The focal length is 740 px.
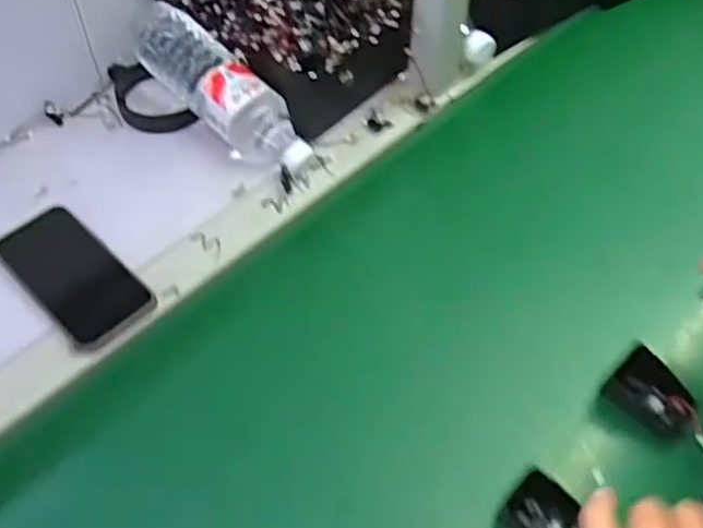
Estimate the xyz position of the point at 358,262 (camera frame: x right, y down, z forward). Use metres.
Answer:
(0.008, -0.002, 0.791)

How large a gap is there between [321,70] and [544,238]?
0.33 m

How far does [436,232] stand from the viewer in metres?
0.83

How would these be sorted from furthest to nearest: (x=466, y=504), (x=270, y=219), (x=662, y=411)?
(x=466, y=504)
(x=270, y=219)
(x=662, y=411)

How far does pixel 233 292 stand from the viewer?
2.268 ft

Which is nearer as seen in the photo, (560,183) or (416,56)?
(416,56)

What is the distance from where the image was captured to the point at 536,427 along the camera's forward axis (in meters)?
0.83

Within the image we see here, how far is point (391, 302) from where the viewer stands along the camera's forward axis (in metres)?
0.80

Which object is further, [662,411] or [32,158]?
[32,158]

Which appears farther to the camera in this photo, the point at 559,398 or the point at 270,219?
the point at 559,398

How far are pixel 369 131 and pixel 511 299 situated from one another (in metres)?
0.25

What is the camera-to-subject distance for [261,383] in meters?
0.73

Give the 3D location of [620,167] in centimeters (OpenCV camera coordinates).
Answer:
(31.2, -11.2, 86.2)

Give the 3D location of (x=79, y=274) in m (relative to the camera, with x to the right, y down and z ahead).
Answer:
(-0.240, 0.009, 0.656)

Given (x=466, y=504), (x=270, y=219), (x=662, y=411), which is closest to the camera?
(x=662, y=411)

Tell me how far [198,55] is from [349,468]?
0.46m

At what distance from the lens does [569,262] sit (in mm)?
859

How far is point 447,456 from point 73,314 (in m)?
0.41

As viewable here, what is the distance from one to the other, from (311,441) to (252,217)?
23.6 cm

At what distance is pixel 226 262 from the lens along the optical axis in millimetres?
677

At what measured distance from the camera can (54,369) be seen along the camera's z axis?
2.019 feet

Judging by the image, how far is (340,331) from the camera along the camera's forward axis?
2.519 feet

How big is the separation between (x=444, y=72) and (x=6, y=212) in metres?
0.47
